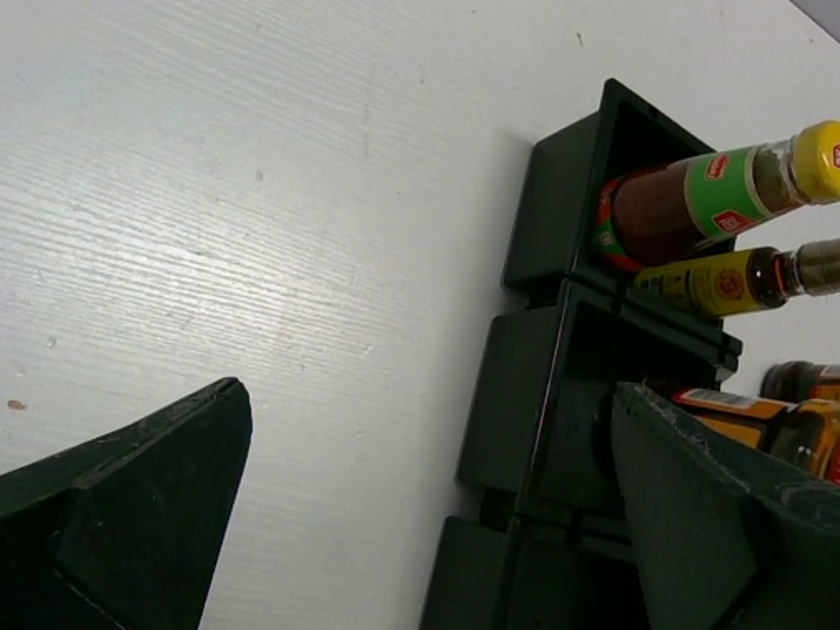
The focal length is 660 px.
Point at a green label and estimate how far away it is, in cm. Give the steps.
Position in the image: (724, 205)
Edge pixels: (715, 154), (735, 233)
Size in the image = sqrt((735 - 715)^2 + (233 - 154)^2) = 81 px
Real size: about 3.7 cm
Depth = focal length * real size / size in the image = 660 * 3.7 / 81 = 30.1 cm
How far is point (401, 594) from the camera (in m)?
0.354
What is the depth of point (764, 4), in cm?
58.0
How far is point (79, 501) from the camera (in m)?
0.083
